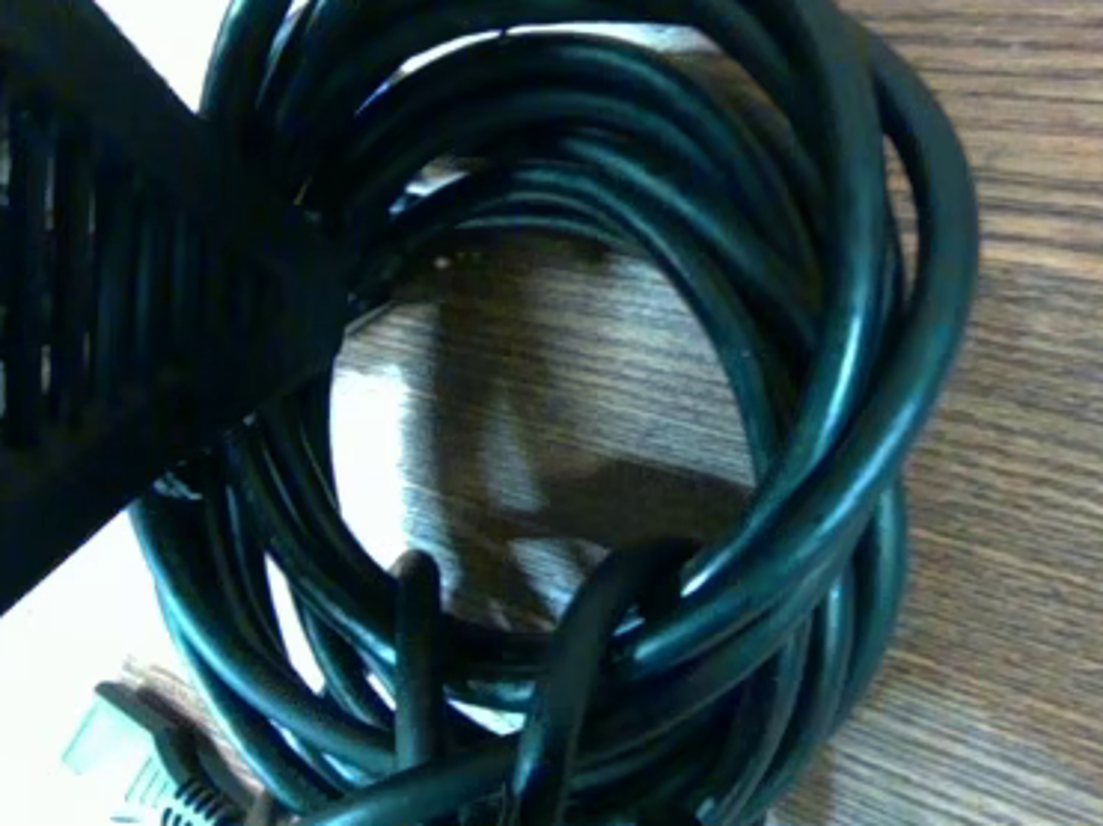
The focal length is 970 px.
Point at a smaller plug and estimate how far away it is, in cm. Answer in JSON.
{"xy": [132, 753], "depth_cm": 19.3}
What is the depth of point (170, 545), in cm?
12.6
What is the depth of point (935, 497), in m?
0.114
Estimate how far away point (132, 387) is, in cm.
9.5
